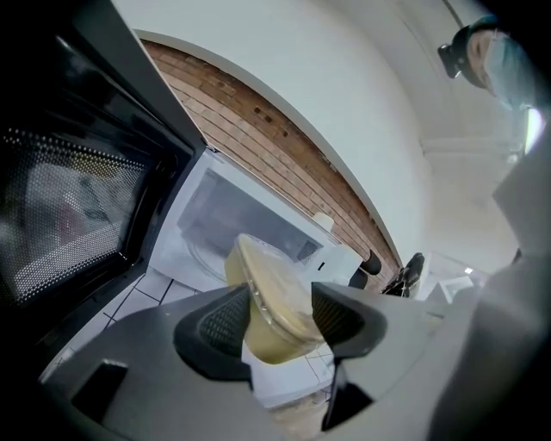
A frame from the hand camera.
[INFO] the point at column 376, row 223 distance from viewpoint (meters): 1.01
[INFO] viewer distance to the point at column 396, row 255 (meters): 1.29
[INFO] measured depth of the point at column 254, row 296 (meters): 0.09
